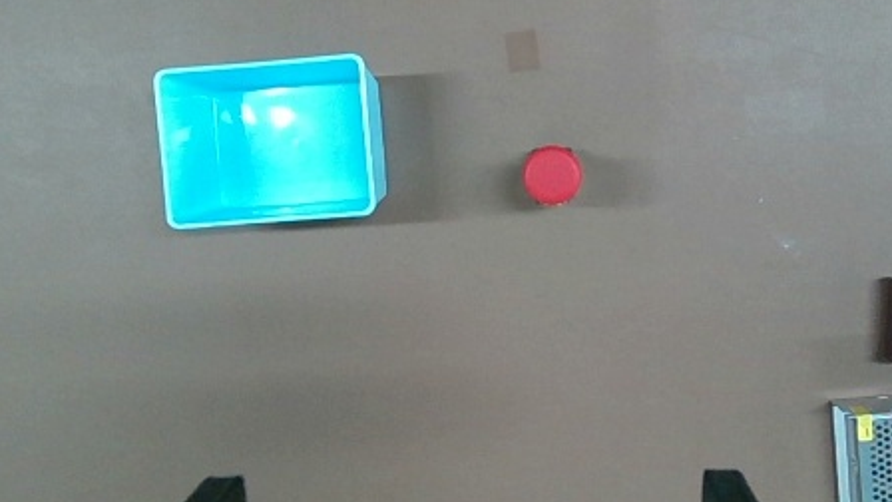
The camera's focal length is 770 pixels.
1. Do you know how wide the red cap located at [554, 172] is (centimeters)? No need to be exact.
Roughly 4 cm.
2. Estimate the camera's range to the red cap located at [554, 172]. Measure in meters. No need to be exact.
0.51 m.
